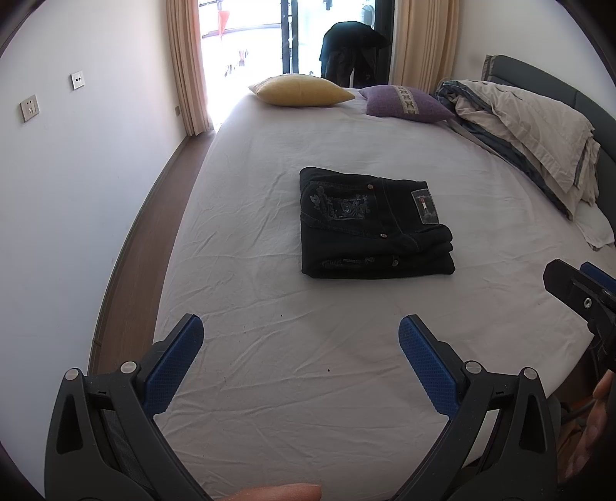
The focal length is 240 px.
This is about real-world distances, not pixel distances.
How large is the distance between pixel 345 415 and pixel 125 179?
5.225 feet

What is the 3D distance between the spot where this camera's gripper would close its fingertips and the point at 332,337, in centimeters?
18.0

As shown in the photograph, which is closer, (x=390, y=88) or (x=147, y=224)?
(x=390, y=88)

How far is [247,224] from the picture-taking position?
416 millimetres

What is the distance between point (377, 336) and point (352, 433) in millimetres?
131

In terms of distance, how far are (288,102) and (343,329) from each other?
0.92 meters

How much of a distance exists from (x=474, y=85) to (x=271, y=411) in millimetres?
1495

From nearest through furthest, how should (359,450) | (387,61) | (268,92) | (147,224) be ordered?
(359,450), (268,92), (147,224), (387,61)

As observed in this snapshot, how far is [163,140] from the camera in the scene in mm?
1639

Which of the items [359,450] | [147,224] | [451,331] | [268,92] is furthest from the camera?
[147,224]

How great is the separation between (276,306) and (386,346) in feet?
0.51

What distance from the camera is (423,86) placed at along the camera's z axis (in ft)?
6.68

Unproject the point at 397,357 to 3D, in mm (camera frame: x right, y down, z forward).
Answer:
(122, 139, 269)

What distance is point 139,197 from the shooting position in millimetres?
1351

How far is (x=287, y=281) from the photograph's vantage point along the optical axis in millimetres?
342

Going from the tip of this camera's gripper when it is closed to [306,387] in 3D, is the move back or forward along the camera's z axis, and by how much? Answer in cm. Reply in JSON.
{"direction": "forward", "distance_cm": 11.6}

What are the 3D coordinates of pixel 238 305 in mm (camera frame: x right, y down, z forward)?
(-87, 76, 315)

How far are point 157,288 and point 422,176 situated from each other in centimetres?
124.0

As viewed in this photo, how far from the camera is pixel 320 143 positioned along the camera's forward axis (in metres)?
0.65

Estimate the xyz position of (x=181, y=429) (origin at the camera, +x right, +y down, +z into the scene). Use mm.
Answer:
(-141, 212, 197)

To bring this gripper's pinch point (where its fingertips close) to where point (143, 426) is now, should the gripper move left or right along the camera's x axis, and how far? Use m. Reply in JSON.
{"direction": "left", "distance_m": 0.044}

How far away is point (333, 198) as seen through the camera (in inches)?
16.38

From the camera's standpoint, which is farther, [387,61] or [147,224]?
[387,61]

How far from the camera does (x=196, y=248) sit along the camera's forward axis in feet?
1.24

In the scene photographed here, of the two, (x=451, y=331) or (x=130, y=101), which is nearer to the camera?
(x=451, y=331)

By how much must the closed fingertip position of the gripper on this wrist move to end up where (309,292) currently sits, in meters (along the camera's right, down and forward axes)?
(0.011, 0.026, 0.200)

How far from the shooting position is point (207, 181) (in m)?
0.51
